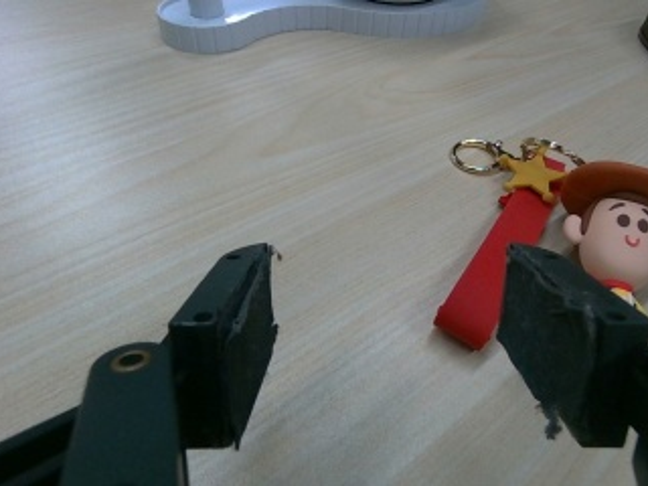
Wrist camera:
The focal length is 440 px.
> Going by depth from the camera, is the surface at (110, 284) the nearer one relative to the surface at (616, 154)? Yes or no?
yes
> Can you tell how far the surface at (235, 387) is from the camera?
7.4 cm
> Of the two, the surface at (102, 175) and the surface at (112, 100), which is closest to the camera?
the surface at (102, 175)
